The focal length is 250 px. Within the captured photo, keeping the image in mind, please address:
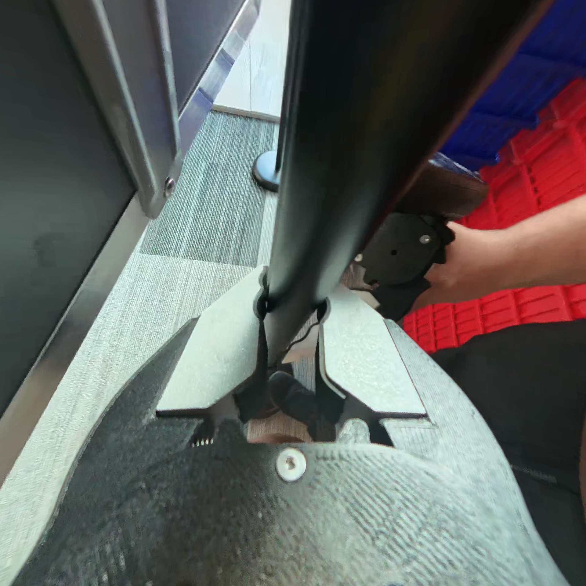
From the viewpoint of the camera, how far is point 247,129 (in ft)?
4.227

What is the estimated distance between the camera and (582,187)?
18.88 inches

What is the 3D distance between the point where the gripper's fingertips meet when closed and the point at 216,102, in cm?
156.0

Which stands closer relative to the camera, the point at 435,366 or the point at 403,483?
the point at 403,483

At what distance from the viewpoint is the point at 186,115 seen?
109 mm

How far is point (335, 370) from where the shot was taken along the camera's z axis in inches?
2.91

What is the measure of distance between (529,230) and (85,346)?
1.105m

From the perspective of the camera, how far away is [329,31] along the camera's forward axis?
0.034 metres

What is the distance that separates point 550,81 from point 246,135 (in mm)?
1173

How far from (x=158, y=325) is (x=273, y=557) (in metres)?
0.975

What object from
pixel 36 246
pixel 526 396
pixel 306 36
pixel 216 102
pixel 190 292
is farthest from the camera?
pixel 216 102

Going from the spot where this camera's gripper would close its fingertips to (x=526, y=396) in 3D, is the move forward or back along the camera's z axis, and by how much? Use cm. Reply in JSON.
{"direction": "forward", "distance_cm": 9.8}

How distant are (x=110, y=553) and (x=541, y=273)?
0.936ft

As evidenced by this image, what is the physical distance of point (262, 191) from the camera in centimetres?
116.5

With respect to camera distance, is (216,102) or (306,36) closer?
(306,36)

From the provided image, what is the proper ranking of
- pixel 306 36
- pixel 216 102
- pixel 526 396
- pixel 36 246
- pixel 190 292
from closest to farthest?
pixel 306 36, pixel 36 246, pixel 526 396, pixel 190 292, pixel 216 102

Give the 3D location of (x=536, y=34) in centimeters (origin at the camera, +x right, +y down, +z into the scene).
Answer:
(38.7, -41.1, 39.1)

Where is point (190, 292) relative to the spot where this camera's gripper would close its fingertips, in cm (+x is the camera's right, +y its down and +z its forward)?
(-39.3, 1.4, 79.2)

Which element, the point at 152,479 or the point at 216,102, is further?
the point at 216,102

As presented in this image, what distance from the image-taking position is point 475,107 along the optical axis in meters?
0.489

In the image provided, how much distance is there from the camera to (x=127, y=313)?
881mm

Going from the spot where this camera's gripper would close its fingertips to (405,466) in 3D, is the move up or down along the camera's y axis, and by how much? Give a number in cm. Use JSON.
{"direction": "down", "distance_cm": 5.0}

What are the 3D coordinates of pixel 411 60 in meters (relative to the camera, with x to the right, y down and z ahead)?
(0.016, -0.032, 0.034)

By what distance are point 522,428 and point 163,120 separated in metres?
0.355

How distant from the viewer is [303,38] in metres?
0.036

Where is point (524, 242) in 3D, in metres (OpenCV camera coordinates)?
(0.180, -0.039, 0.191)

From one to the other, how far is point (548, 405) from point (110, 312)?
109.6cm
